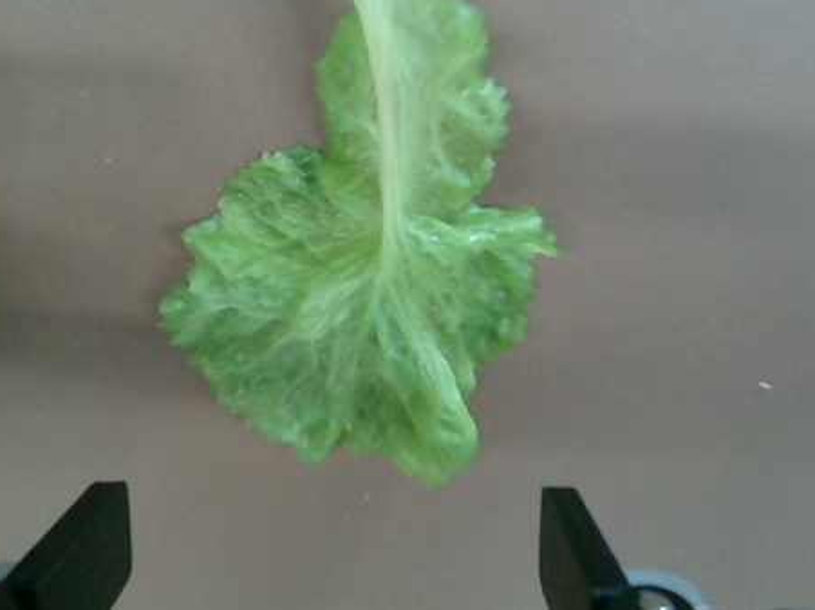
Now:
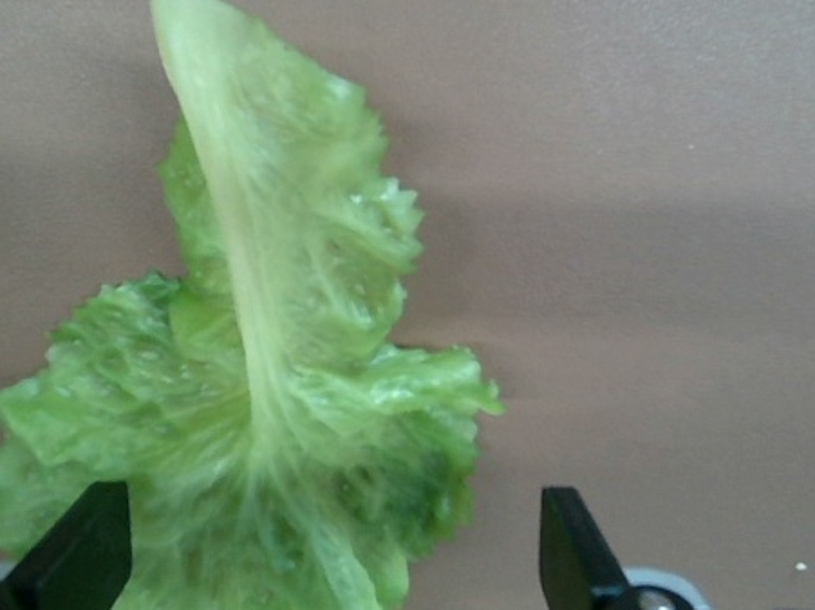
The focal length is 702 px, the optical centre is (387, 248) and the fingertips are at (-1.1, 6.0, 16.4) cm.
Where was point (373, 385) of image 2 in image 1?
[466, 229]
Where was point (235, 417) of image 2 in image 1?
[364, 250]
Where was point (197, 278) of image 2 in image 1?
[337, 148]
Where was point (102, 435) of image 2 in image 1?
[267, 261]
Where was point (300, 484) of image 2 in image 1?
[407, 300]
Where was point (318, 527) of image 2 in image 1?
[419, 332]
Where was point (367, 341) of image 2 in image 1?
[462, 198]
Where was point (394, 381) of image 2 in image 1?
[482, 227]
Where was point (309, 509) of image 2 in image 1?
[413, 319]
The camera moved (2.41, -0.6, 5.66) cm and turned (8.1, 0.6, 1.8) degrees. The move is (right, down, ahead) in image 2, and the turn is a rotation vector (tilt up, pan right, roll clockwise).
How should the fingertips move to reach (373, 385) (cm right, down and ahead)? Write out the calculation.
Same point in image 1: (466, 229)
Lens distortion: small
With the camera's turn undone = (466, 229) rotated by (-8.1, -0.6, -1.8) degrees = (460, 326)
Disparity in x = 460 − 373 = 87 px
Pixels from centre = 460 − 387 = 73 px
Depth = (focal length × move right − pixels from centre × move ahead) / disparity = (702 × 2.41 − 73 × 5.66) / 87 = (1691.82 − 413.18) / 87 = 1278.64 / 87 = 14.7 cm
Right of the camera = (x − centre x) × depth / focal length = (373 − 387) × 14.7 / 702 = -0.3 cm
Down from the camera = (y − centre y) × depth / focal length = (385 − 248) × 14.7 / 702 = 2.9 cm
Offset = (right, down, depth) − fingertips = (-0.3, 2.9, 14.7) − (-1.1, 6.0, 16.4) = (0.8, -3.1, -1.7) cm
Would closing now pinch that exact spot? no
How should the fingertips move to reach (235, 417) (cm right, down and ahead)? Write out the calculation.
Same point in image 1: (364, 250)
Lens distortion: small
With the camera's turn undone = (364, 250) rotated by (-8.1, -0.6, -1.8) degrees = (358, 351)
Disparity in x = 358 − 235 = 123 px
Pixels from centre = 358 − 387 = -29 px
Depth = (focal length × move right − pixels from centre × move ahead) / disparity = (702 × 2.41 − (-29) × 5.66) / 123 = (1691.82 − (-164.14)) / 123 = 1855.96 / 123 = 15.1 cm
Right of the camera = (x − centre x) × depth / focal length = (235 − 387) × 15.1 / 702 = -3.3 cm
Down from the camera = (y − centre y) × depth / focal length = (417 − 248) × 15.1 / 702 = 3.6 cm
Offset = (right, down, depth) − fingertips = (-3.3, 3.6, 15.1) − (-1.1, 6.0, 16.4) = (-2.2, -2.4, -1.3) cm
Would closing now pinch that exact spot? no
